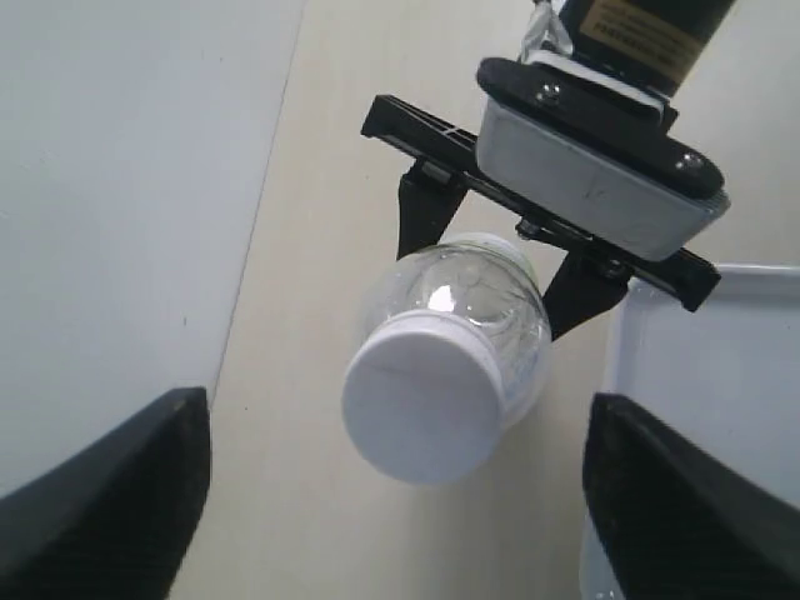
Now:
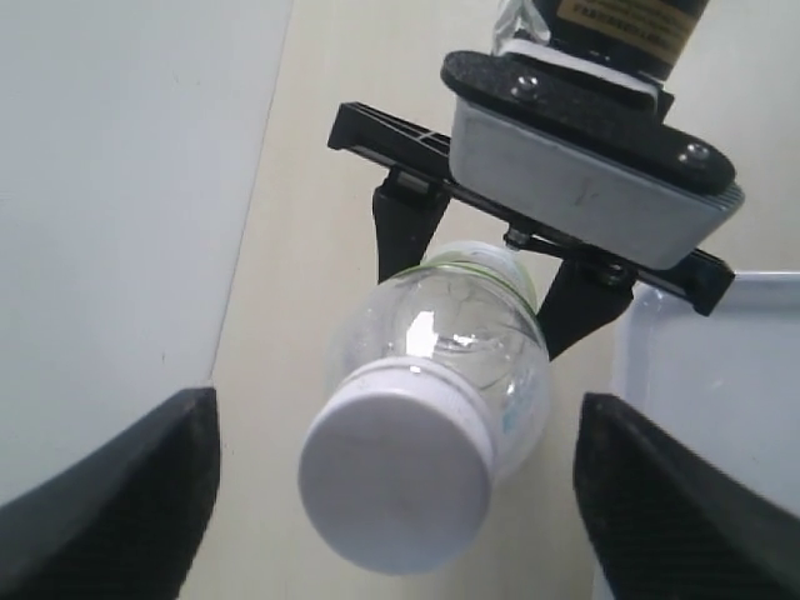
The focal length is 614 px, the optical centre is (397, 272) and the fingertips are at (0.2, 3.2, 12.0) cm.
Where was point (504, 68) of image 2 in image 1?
[531, 75]
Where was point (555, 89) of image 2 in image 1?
[574, 97]
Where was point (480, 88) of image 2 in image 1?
[510, 91]
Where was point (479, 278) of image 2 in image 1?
[493, 257]
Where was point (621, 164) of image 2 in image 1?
[627, 167]
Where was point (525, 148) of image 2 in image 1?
[545, 146]
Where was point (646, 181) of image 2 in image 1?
[647, 183]
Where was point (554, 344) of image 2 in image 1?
[556, 327]
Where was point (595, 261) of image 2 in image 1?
[596, 255]
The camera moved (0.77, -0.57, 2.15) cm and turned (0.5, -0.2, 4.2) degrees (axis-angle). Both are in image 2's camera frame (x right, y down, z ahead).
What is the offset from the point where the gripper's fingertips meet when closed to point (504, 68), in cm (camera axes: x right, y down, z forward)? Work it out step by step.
In image 1: (531, 75)
Lens distortion: small, but the shift is too small to rely on once the turn is undone
Estimated depth ≈ 14.0 cm
Right of the camera = (x - centre x) * depth / focal length = (504 - 397) * 14.0 / 614 = 2.4 cm
Down from the camera = (y - centre y) * depth / focal length = (68 - 272) * 14.0 / 614 = -4.7 cm
From the fingertips = (right, down, depth) - fingertips = (2.4, -4.7, 14.0) - (0.2, 3.2, 12.0) = (2.2, -7.9, 2.0) cm
Between the fingers? no
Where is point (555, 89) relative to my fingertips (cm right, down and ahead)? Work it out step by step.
In image 1: (574, 97)
Lens distortion: small
Corrected for the turn = (574, 97) rotated by (-0.5, 0.2, -4.2) degrees = (563, 90)
Shift in x = 563 - 555 = 8 px, too small to triangulate
Estimated depth ≈ 13.4 cm
Right of the camera = (x - centre x) * depth / focal length = (555 - 397) * 13.4 / 614 = 3.4 cm
Down from the camera = (y - centre y) * depth / focal length = (89 - 272) * 13.4 / 614 = -4.0 cm
From the fingertips = (right, down, depth) - fingertips = (3.4, -4.0, 13.4) - (0.2, 3.2, 12.0) = (3.2, -7.2, 1.4) cm
Between the fingers? no
